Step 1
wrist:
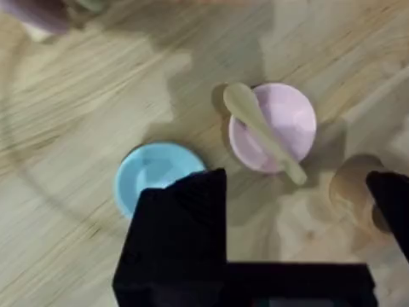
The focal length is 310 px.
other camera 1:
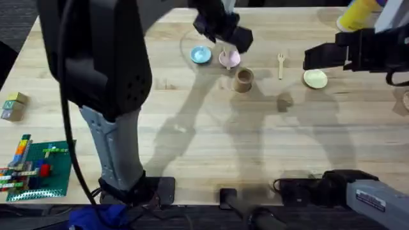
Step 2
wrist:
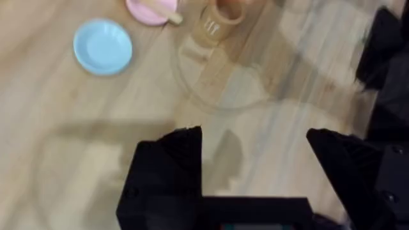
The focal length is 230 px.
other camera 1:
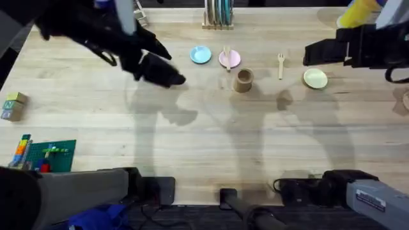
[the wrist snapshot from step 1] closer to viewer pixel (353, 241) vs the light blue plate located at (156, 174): The light blue plate located at (156, 174)
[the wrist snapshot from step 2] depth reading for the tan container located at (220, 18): 35 cm
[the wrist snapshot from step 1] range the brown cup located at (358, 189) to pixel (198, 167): 14 cm
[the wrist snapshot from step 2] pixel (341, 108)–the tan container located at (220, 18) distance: 31 cm
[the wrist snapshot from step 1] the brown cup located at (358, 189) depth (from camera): 26 cm
